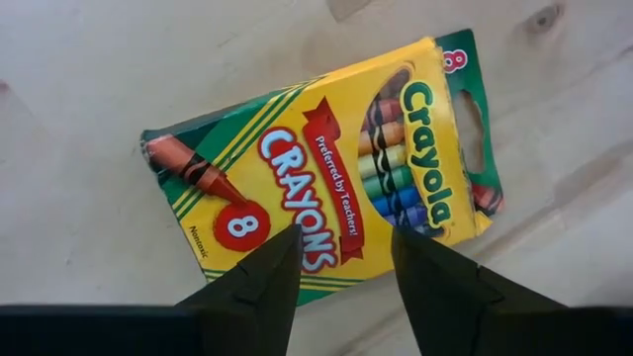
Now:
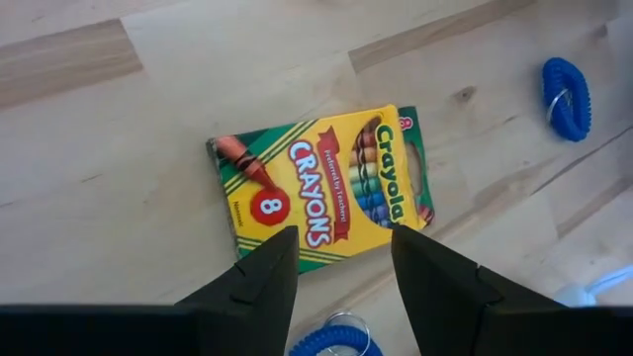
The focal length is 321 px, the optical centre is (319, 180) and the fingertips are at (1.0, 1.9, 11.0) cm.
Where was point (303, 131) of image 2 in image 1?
[277, 113]
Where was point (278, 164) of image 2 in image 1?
[245, 168]
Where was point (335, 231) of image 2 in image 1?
[342, 249]
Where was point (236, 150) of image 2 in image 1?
[179, 157]
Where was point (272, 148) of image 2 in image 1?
[232, 147]
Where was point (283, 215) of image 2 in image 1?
[261, 235]
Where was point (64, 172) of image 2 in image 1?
out of view
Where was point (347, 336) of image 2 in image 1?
out of view
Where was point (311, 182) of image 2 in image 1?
[298, 187]
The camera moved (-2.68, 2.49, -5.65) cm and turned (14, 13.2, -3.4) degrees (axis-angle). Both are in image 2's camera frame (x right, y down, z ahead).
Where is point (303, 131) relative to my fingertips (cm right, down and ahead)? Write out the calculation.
Same point in image 1: (277, 113)
Lens distortion: small
Corrected for the turn = (277, 113) rotated by (-14, -13.2, 3.4) degrees = (201, 186)
Shift in x = 201 - 303 = -102 px
Pixels from centre = 201 - 319 = -118 px
Depth = (focal length · move right - pixels from centre · move ahead) / shift = (321 · (-2.68) - (-118) · (-5.65)) / (-102) = (-860.28 - 666.7) / (-102) = -1526.98 / (-102) = 15.0 cm
Right of the camera = (x - centre x) · depth / focal length = (303 - 319) · 15.0 / 321 = -0.7 cm
Down from the camera = (y - centre y) · depth / focal length = (131 - 180) · 15.0 / 321 = -2.3 cm
From the fingertips = (right, down, depth) - fingertips = (-0.7, -2.3, 15.0) - (1.0, 1.9, 11.0) = (-1.7, -4.2, 4.0) cm
If I closed now, would that point be between the fingertips? no
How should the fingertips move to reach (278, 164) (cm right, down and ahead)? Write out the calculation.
Same point in image 1: (245, 168)
Lens distortion: small
Corrected for the turn = (245, 168) rotated by (-14, -13.2, 3.4) degrees = (157, 243)
Shift in x = 157 - 278 = -121 px
Pixels from centre = 157 - 319 = -162 px
Depth = (focal length · move right - pixels from centre · move ahead) / shift = (321 · (-2.68) - (-162) · (-5.65)) / (-121) = (-860.28 - 915.3) / (-121) = -1775.58 / (-121) = 14.7 cm
Right of the camera = (x - centre x) · depth / focal length = (278 - 319) · 14.7 / 321 = -1.9 cm
Down from the camera = (y - centre y) · depth / focal length = (164 - 180) · 14.7 / 321 = -0.7 cm
From the fingertips = (right, down, depth) - fingertips = (-1.9, -0.7, 14.7) - (1.0, 1.9, 11.0) = (-2.9, -2.6, 3.7) cm
If I closed now, would that point be between the fingertips? no
